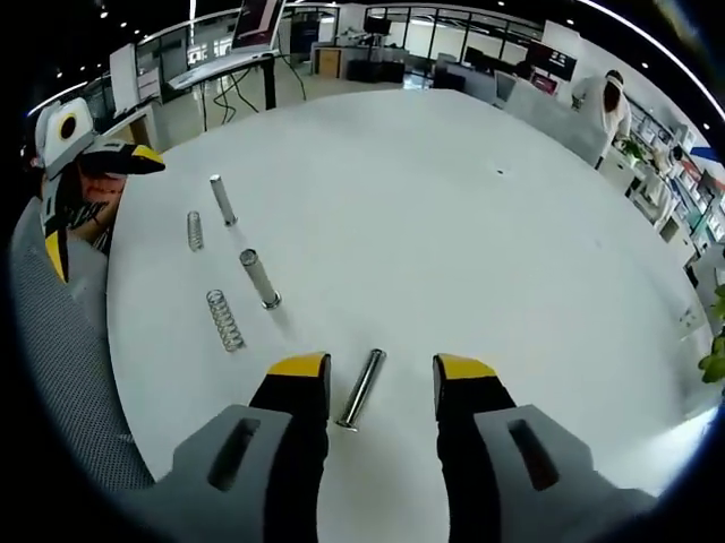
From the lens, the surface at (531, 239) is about 278 millimeters away.
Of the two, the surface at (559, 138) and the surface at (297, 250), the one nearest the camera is the surface at (297, 250).
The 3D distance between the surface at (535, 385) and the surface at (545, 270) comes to 151 millimeters.
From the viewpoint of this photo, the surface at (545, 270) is 240 millimeters away.
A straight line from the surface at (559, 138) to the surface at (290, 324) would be 1152 millimeters long.
